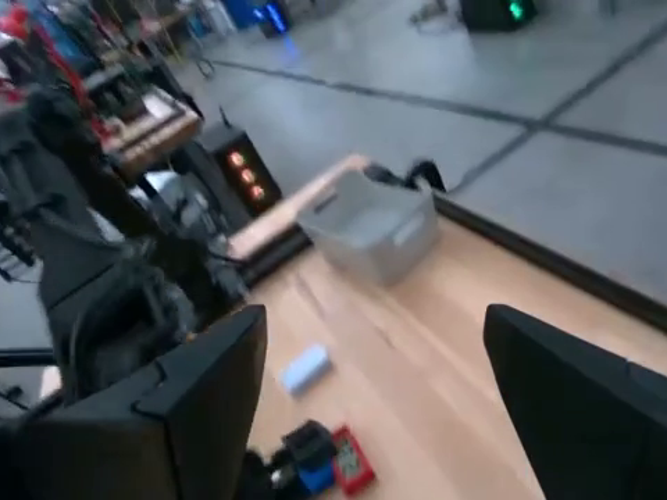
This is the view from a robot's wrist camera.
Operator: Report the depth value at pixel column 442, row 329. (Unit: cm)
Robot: Pixel column 442, row 329 sits about 52.6 cm away.
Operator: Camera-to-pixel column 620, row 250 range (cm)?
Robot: Its depth is about 147.3 cm.
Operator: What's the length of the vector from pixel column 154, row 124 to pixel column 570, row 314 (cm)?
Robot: Straight line: 193.1 cm.
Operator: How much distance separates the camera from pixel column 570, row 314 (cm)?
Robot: It's about 47.0 cm away.
